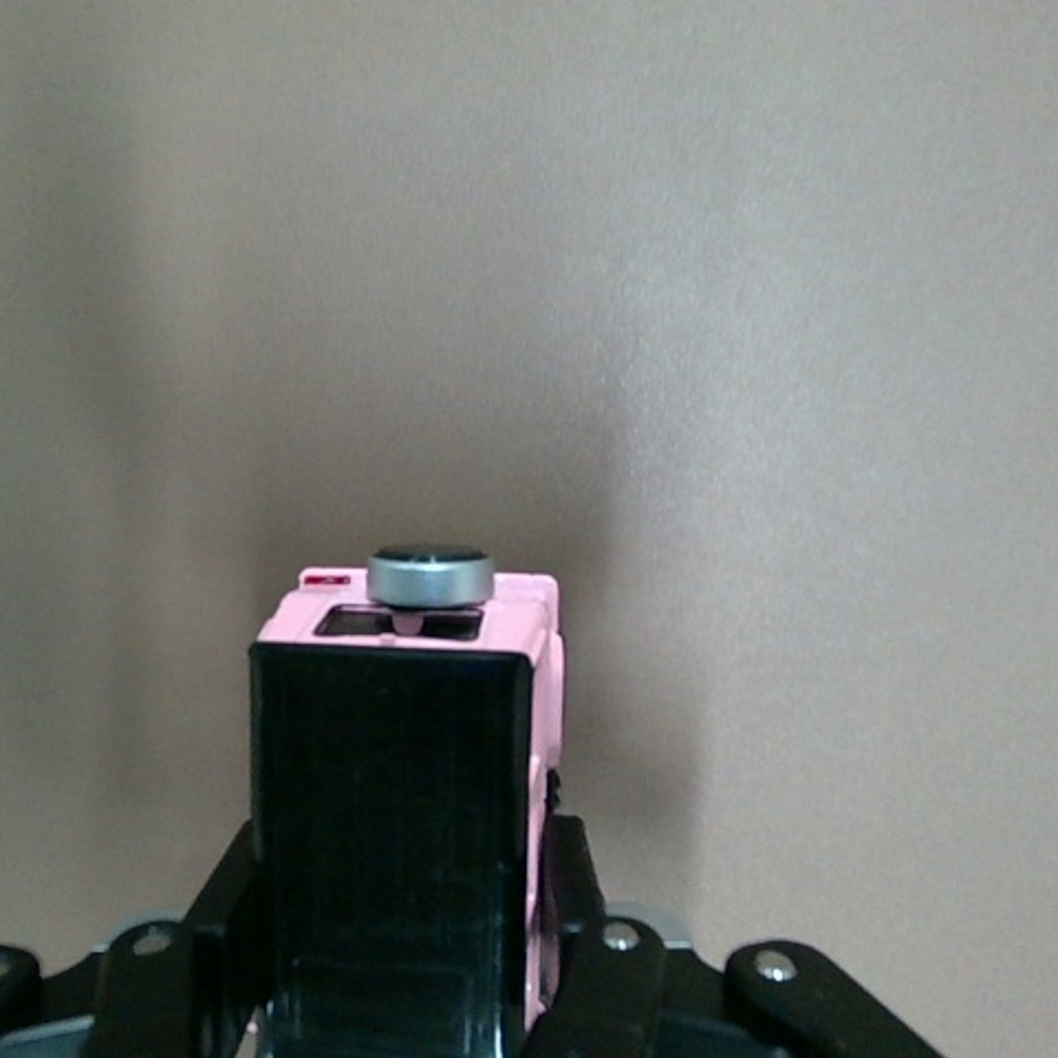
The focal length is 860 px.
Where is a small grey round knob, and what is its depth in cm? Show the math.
Location: (428, 574)
Edge pixels: (369, 578), (492, 578)
Size in pixels = 492 - 369 = 123 px
True size: about 1.9 cm
Distance from the camera = focal length * true size / size in pixels = 860 * 1.9 / 123 = 13.3 cm
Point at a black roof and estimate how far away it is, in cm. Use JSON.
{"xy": [395, 827], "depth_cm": 12.2}
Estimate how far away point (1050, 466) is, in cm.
16.5
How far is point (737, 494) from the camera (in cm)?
17.4
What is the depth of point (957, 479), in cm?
16.8
